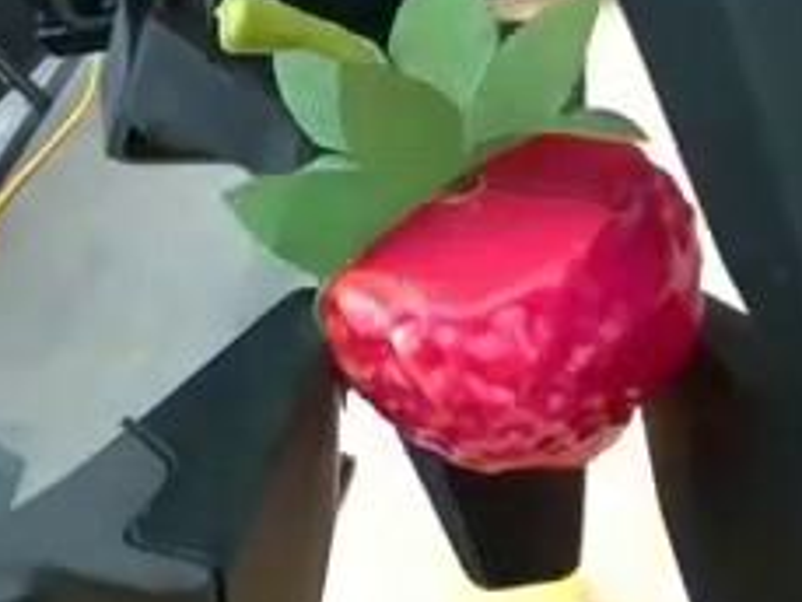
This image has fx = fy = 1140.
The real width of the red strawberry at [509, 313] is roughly 3 cm.
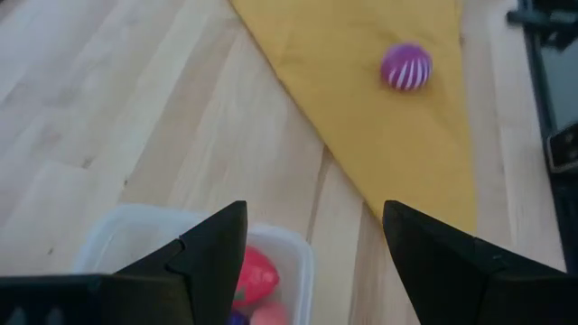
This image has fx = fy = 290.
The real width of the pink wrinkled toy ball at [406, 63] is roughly 5 cm.
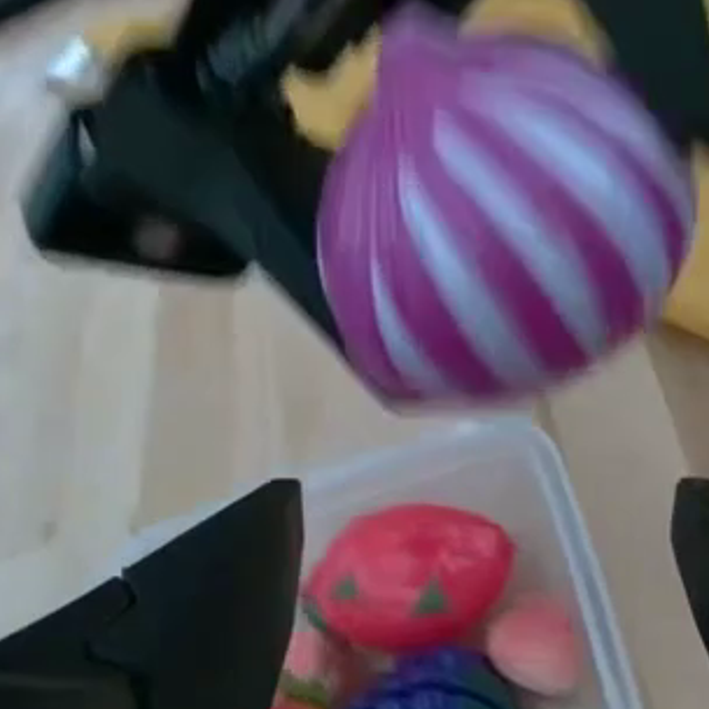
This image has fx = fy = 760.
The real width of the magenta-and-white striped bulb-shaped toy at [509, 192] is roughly 5 cm.
